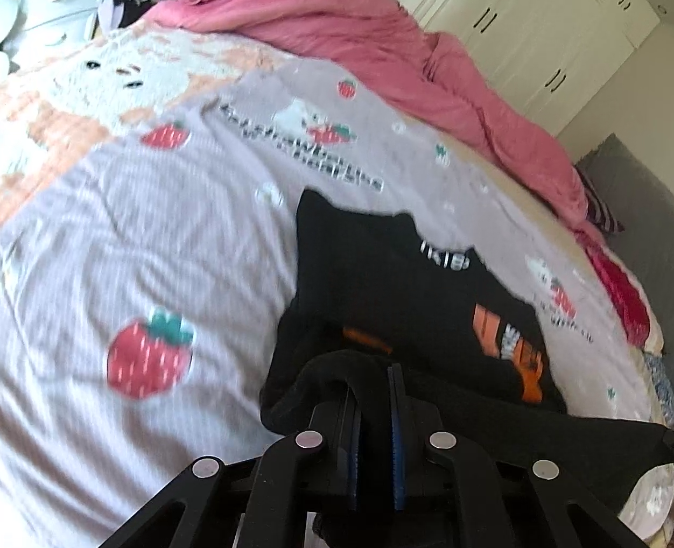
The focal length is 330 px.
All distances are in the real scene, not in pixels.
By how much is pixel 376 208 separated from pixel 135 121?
1.128ft

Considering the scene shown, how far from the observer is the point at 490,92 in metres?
1.044

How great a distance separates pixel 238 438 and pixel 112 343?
0.342 feet

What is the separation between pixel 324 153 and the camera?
462 mm

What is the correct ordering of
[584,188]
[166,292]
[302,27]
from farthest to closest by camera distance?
1. [584,188]
2. [302,27]
3. [166,292]

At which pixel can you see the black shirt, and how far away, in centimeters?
(412, 297), 34.0 centimeters

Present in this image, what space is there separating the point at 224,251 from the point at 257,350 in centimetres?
9.9

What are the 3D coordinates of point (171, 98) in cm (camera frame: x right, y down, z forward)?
(-24.7, -25.7, 39.4)

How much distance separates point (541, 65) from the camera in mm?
1950

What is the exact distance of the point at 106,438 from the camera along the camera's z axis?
141 mm

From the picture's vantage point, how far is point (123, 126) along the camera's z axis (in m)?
0.311

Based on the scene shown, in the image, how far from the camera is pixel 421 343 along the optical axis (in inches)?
11.94

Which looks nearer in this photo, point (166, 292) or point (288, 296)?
point (166, 292)

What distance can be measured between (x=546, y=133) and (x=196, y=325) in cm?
147.9

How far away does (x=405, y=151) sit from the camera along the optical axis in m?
0.623

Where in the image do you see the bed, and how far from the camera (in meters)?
[104,222], 0.234 meters

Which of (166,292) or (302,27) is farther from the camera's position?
(302,27)

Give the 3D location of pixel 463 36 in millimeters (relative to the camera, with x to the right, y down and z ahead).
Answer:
(914, -1888, 1961)

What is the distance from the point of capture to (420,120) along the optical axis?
38.27 inches
